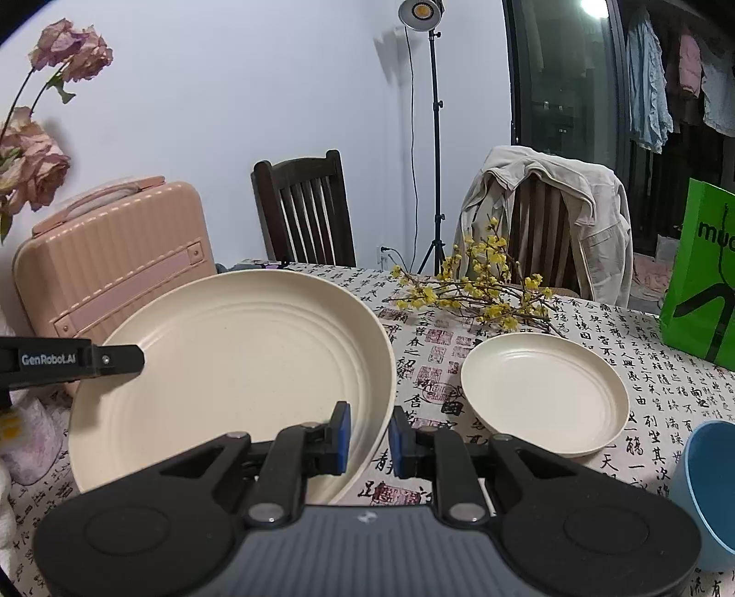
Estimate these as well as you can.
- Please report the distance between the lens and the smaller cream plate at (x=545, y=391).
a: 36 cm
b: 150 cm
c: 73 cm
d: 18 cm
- a
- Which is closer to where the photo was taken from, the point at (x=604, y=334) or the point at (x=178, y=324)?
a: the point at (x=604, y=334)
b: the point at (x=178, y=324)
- b
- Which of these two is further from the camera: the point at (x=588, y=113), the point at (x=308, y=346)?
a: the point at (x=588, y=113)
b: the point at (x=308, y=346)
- a
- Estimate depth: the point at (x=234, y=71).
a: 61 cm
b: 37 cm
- a
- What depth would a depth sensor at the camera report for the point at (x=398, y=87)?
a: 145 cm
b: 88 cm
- a
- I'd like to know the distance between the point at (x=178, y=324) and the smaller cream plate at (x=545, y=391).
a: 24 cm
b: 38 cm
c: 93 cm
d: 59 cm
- b
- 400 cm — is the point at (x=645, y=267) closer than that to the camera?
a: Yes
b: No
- a
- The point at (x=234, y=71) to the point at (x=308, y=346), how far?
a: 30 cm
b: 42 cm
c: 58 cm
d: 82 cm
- d
